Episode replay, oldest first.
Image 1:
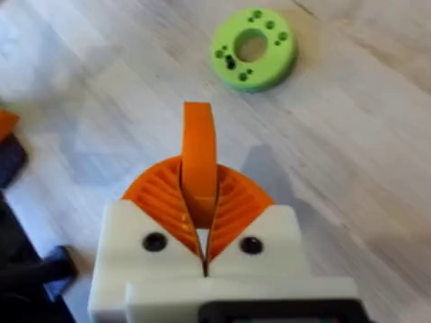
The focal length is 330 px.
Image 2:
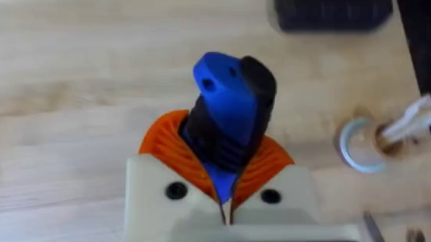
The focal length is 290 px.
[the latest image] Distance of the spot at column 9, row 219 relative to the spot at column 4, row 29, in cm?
~28.9 cm
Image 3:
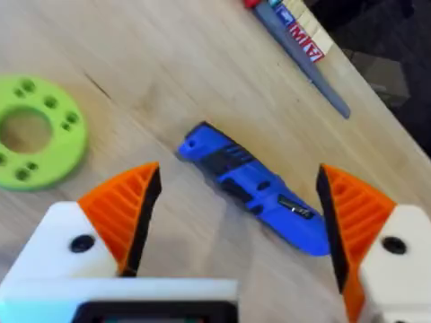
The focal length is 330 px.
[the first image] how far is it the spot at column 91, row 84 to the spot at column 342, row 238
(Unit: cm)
~35.5 cm
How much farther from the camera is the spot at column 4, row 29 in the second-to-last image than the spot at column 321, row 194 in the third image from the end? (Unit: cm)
13.2 cm
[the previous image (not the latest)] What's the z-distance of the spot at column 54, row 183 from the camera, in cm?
~42.0 cm
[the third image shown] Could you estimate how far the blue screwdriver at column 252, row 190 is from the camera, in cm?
~32.5 cm
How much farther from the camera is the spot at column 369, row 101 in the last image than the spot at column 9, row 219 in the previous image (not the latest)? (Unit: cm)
9.3 cm
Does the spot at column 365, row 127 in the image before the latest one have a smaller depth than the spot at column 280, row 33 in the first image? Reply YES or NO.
NO
